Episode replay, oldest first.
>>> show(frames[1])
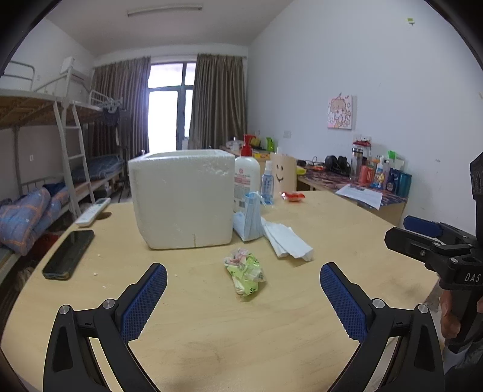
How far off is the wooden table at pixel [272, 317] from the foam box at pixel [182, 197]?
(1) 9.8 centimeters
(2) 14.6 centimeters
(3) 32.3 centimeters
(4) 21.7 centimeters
4

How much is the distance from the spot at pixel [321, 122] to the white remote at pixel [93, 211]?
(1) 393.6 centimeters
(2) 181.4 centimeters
2

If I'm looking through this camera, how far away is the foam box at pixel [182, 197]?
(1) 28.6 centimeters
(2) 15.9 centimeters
1

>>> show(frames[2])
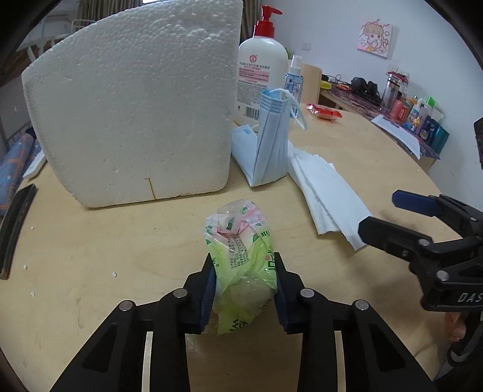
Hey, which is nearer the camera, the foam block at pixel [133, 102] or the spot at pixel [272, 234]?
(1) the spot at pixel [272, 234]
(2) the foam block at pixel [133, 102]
2

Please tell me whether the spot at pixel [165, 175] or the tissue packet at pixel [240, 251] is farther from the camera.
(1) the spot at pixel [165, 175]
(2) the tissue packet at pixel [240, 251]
1

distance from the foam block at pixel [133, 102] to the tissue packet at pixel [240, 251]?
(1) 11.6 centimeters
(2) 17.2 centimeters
1

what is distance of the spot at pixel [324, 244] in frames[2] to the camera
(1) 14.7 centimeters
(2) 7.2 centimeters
1

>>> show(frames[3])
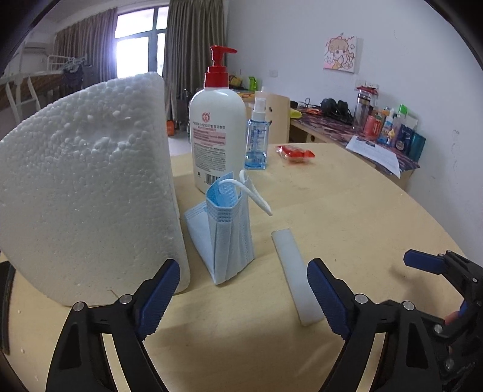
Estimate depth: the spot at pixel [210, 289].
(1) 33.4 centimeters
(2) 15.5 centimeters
2

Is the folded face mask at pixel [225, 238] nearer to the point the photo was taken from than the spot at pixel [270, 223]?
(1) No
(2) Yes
2

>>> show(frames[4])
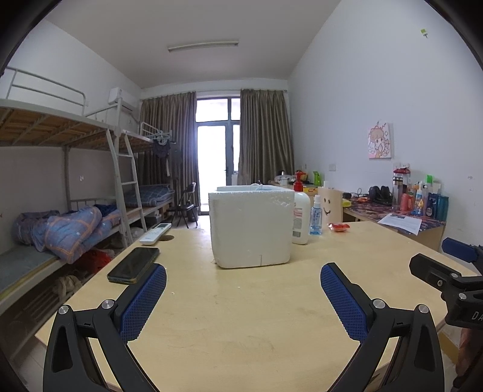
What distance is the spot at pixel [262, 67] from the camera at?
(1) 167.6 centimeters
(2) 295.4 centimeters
2

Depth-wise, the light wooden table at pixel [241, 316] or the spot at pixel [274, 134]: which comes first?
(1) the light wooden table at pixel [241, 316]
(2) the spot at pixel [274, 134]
1

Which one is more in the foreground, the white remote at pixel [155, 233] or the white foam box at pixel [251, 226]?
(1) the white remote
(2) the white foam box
2

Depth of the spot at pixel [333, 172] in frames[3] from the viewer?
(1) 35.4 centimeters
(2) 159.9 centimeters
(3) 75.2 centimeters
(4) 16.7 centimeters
1

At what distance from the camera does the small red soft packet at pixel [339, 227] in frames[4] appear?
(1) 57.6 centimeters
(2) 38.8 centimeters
1

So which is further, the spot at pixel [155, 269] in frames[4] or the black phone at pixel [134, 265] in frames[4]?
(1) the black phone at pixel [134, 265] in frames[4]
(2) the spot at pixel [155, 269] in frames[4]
1

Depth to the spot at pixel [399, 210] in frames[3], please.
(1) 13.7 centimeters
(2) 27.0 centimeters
2

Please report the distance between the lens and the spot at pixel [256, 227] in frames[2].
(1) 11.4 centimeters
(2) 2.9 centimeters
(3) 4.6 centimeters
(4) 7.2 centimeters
1

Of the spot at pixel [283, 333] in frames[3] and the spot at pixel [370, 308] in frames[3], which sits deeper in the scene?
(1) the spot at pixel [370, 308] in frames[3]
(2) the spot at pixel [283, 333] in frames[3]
2

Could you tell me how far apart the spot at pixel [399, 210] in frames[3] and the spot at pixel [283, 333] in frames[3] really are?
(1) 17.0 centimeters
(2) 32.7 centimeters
2

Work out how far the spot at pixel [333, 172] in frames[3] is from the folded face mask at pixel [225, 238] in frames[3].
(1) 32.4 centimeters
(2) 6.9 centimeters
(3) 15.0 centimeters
1

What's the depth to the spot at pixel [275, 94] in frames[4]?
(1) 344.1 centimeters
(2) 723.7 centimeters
1

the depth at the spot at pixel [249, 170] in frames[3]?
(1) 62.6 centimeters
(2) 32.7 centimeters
2

